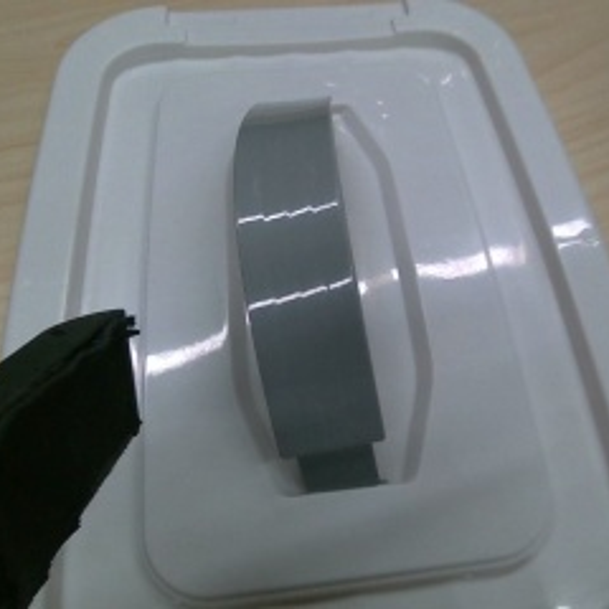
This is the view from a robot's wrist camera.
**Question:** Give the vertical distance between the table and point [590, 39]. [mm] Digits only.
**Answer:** 0

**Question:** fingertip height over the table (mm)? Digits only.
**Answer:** 43

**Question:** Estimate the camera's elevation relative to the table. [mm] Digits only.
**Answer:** 145

